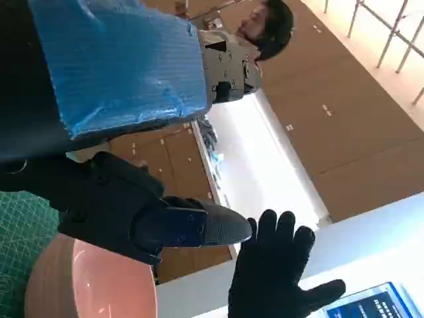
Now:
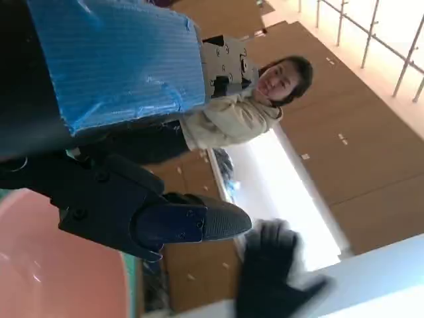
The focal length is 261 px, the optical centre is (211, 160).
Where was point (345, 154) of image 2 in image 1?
[328, 125]
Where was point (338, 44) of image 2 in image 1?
[325, 10]
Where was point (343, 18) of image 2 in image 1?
out of view
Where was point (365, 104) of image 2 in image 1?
[350, 74]
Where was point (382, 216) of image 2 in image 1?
[361, 185]
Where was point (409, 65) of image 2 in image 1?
[394, 34]
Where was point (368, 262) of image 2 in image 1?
[346, 228]
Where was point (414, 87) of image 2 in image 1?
[398, 58]
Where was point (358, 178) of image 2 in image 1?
[340, 149]
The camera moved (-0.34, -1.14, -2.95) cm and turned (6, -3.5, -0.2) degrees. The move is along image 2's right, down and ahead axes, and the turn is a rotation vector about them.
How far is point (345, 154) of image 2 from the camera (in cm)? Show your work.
In image 1: (328, 125)
Lens distortion: small
With the camera's turn undone = (328, 125) rotated by (-6, 3.5, 0.2) degrees = (347, 152)
Shift in x = 347 - 345 = 2 px, too small to triangulate
Depth ≈ 193.6 cm
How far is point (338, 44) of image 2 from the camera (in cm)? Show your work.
In image 1: (325, 10)
Lens distortion: small
With the camera's turn undone = (325, 10) rotated by (-6, 3.5, 0.2) degrees = (338, 41)
Shift in y = 41 - 44 = -3 px, too small to triangulate
Depth ≈ 324.1 cm
